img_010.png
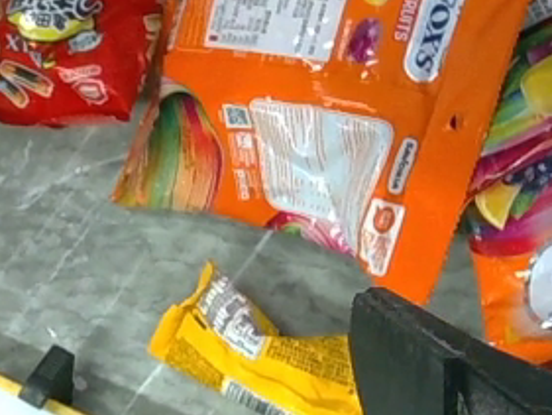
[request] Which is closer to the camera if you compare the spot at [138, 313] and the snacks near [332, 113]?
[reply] The snacks near [332, 113] is the nearer one.
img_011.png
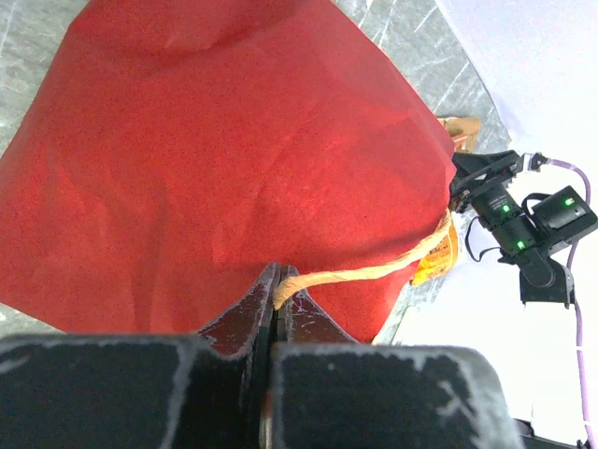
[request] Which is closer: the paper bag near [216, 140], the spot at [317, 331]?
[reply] The spot at [317, 331].
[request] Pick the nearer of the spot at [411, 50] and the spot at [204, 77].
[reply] The spot at [204, 77] is closest.
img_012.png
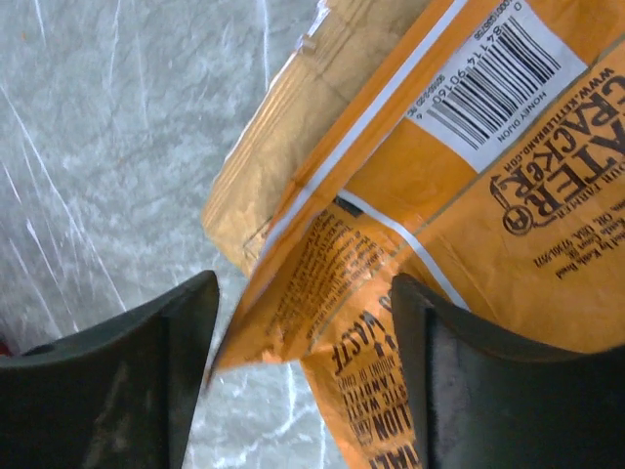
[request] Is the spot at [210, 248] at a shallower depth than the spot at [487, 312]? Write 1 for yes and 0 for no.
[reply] 0
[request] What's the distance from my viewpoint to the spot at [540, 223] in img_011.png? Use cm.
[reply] Somewhere near 52.4 centimeters.
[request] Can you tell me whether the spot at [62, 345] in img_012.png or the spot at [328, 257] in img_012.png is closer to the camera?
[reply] The nearer one is the spot at [62, 345] in img_012.png.
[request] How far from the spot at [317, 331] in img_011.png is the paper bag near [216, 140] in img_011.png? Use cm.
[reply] I get 15.1 centimeters.
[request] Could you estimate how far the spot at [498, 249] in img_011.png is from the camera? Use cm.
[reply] 89.6 centimeters, roughly.
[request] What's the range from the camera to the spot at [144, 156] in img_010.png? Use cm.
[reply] About 36.5 centimeters.
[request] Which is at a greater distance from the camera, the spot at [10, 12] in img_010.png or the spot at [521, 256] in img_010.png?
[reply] The spot at [10, 12] in img_010.png is further away.
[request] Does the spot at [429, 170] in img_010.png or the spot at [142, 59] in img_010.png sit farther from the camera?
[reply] Probably the spot at [142, 59] in img_010.png.
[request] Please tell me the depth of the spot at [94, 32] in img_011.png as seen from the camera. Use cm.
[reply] The depth is 23.4 centimeters.
